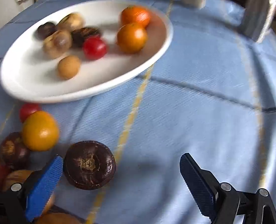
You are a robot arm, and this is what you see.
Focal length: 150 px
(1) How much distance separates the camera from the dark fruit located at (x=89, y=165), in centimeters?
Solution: 10.9 centimeters
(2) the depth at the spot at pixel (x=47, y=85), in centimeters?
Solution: 16.0 centimeters
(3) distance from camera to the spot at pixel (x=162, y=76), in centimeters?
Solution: 17.9 centimeters
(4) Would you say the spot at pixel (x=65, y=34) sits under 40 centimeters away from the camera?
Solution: yes
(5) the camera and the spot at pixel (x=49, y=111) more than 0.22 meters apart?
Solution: no
